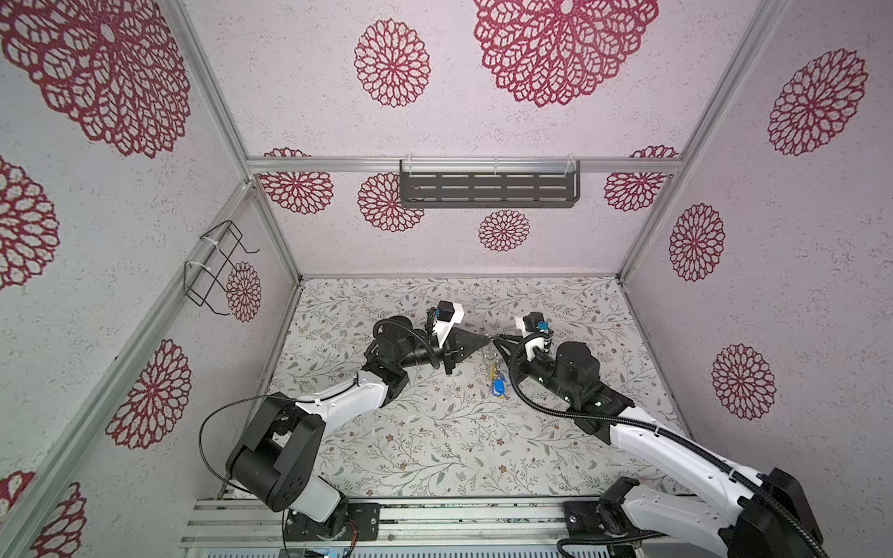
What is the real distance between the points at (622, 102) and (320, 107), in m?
0.74
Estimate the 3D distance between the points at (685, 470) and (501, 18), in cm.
88.9
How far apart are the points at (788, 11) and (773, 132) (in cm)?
22.7
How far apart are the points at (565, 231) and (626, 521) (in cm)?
82.8
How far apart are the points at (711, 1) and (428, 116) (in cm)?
62.3
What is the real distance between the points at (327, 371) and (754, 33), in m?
1.28
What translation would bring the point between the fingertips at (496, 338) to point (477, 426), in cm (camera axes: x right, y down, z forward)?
-3.1, 23.9, 12.8
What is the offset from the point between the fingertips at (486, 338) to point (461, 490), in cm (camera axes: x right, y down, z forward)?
-5.1, 35.5, 5.8
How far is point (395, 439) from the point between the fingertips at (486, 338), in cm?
36.7
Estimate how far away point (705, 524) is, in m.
0.50
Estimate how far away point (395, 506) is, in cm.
78.6
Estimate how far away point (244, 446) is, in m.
0.46
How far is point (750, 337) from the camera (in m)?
0.78
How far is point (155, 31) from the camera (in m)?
0.67
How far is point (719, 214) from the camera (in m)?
0.86
